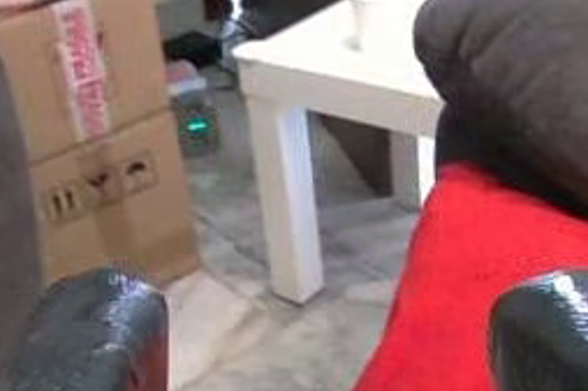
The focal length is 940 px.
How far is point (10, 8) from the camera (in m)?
1.019
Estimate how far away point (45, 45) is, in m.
1.042
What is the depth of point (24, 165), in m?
0.891
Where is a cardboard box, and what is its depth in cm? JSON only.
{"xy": [84, 58], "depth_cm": 107.8}
